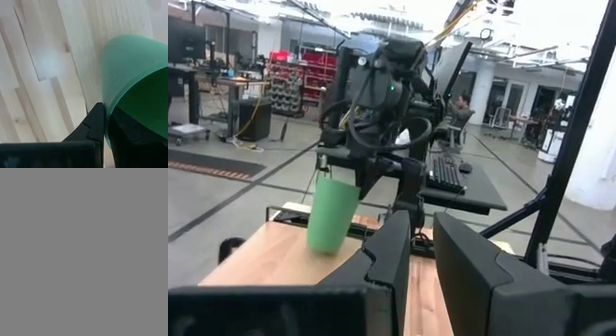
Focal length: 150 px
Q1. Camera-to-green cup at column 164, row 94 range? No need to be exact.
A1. 145 mm

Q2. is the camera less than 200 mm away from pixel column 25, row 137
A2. nope

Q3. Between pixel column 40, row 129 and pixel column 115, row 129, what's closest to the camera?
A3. pixel column 115, row 129

